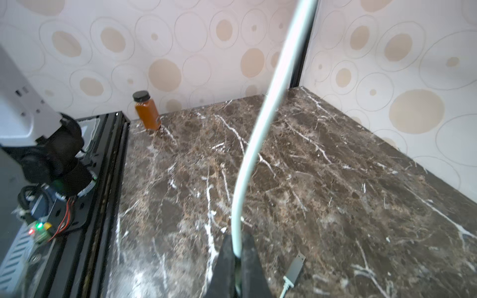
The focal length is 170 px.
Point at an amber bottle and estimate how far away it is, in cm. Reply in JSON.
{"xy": [146, 109], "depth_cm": 47.5}
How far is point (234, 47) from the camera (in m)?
0.613
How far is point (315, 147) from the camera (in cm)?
46.9
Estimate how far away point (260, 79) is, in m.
0.731
